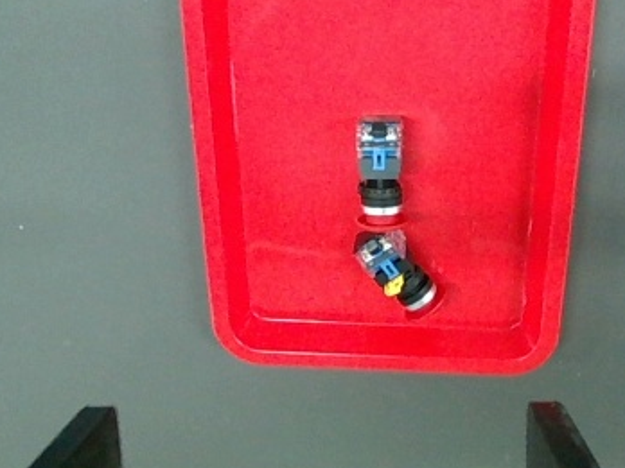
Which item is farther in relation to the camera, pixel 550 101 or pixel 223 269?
pixel 223 269

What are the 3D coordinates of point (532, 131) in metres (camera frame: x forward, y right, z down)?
(0.478, 0.156, -0.072)

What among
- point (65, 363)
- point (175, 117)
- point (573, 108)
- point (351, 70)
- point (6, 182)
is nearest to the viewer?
point (573, 108)

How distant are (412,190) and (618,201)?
5.94 inches

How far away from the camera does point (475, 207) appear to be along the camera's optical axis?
0.508 metres

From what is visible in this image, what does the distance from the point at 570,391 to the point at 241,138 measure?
13.08 inches

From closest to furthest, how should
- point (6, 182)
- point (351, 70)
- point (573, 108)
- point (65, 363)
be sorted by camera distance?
point (573, 108), point (351, 70), point (6, 182), point (65, 363)

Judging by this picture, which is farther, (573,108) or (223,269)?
(223,269)

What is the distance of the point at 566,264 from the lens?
51.6 cm

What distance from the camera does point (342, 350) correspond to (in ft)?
1.815

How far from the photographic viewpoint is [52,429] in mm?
659

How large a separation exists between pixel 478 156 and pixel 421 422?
0.788 feet

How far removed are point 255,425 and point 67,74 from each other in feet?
1.081

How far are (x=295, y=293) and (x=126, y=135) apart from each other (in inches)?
6.97

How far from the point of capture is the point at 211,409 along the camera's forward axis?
0.623m

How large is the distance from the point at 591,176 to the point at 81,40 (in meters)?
0.379

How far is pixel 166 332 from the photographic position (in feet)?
1.955

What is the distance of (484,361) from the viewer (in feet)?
1.753

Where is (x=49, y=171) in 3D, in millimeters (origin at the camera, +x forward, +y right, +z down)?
(550, -201, -49)

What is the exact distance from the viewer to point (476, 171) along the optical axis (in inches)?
19.55

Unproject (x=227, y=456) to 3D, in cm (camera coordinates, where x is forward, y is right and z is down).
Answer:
(64.1, -7.4, 19.7)

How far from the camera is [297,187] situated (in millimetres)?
524

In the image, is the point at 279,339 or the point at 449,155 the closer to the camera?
the point at 449,155
